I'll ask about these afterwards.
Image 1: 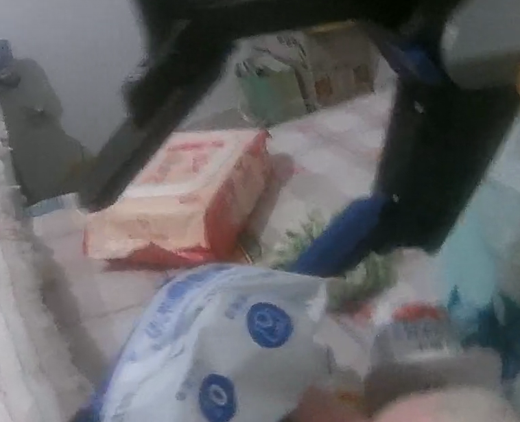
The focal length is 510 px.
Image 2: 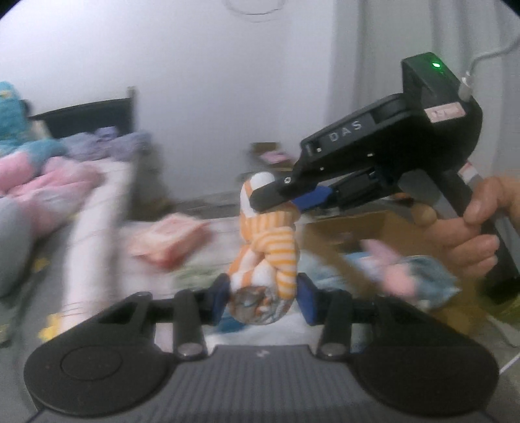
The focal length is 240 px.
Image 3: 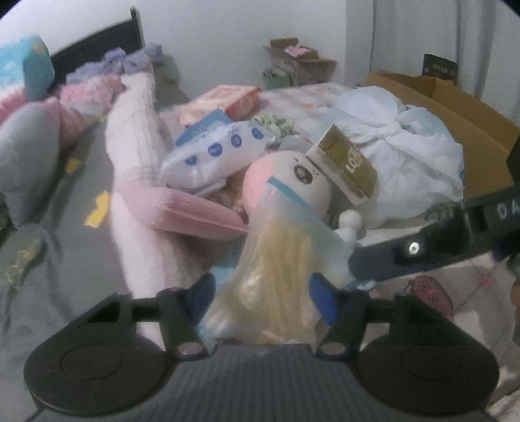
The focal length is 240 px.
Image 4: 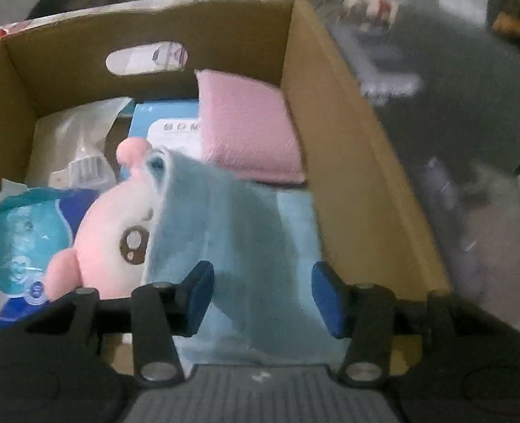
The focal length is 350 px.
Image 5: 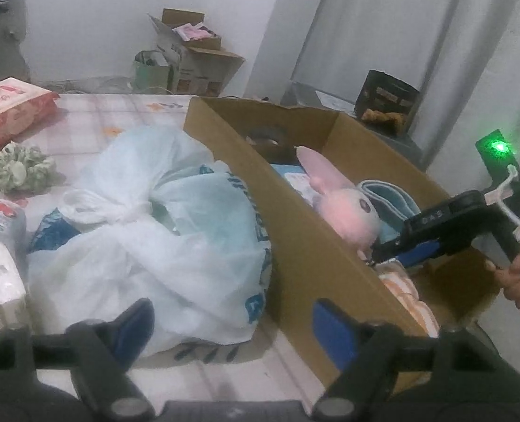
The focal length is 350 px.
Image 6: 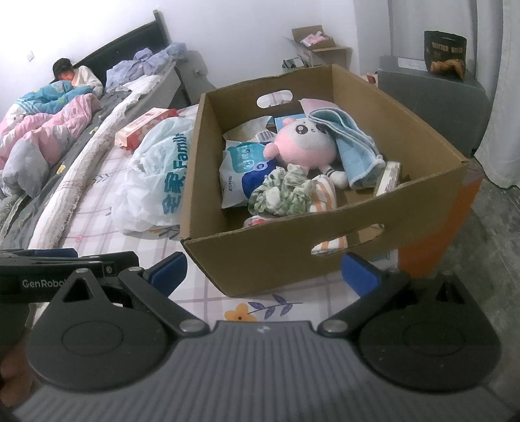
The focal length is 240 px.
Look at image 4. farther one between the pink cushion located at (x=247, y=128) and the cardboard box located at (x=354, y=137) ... pink cushion
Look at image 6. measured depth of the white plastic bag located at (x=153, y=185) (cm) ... 33
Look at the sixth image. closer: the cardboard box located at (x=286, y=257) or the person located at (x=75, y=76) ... cardboard box
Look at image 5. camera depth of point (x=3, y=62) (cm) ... 135
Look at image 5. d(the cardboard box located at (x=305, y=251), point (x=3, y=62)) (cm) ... 194
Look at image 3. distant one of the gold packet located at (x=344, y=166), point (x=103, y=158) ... point (x=103, y=158)
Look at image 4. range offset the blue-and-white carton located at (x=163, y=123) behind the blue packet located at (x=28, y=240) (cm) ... 10
